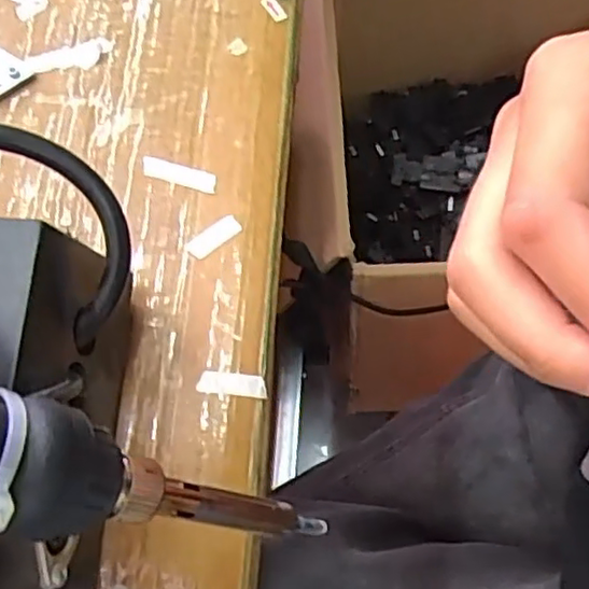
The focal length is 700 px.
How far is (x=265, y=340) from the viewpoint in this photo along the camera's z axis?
7.87 inches

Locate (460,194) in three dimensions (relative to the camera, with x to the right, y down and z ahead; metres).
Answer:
(0.216, -0.130, 0.926)

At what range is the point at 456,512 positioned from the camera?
1.308ft

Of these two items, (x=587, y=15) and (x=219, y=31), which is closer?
(x=219, y=31)

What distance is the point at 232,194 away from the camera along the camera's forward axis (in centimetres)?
21.6

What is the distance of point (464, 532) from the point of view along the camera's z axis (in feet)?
1.282

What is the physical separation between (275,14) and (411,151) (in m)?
0.748

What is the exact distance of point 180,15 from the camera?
0.242 metres

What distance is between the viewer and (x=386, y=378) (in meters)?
0.727

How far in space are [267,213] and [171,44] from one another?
2.74 inches

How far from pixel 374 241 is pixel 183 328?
78.5cm

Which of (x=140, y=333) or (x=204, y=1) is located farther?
(x=204, y=1)

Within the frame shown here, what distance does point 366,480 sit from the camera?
16.89 inches

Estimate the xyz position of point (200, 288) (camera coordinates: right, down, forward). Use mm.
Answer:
(-27, -2, 204)

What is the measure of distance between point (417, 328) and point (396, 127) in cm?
43.2

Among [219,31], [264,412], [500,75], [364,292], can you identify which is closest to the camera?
[264,412]

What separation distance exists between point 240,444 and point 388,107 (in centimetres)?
90.7

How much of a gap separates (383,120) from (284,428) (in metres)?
0.472

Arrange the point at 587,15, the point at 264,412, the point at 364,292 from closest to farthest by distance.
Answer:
the point at 264,412, the point at 364,292, the point at 587,15

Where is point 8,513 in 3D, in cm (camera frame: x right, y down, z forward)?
(-4.4, 3.3, 10.5)

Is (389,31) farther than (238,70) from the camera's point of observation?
Yes

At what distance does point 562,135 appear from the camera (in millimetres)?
149

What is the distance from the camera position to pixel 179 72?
23.4 centimetres
